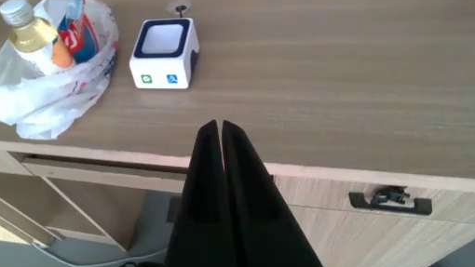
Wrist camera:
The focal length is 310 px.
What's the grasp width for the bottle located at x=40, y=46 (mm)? approximately 62 mm
